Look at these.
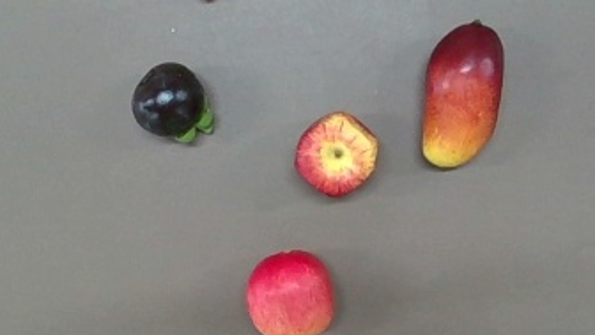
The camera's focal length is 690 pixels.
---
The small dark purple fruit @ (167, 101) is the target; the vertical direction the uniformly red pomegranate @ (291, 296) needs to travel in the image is up.
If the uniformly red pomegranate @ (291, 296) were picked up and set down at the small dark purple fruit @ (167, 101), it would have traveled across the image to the left.
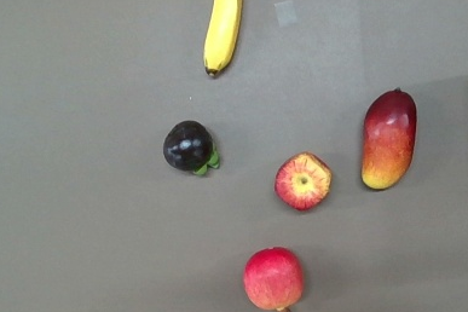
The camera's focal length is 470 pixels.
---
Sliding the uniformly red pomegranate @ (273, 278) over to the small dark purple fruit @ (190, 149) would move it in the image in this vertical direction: up.
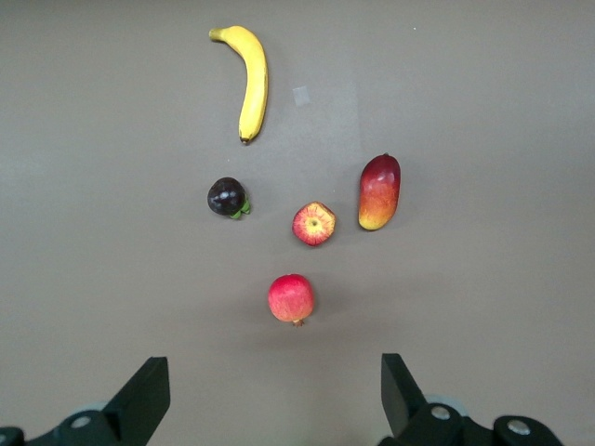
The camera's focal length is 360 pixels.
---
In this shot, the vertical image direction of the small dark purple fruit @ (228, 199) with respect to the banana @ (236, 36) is down.
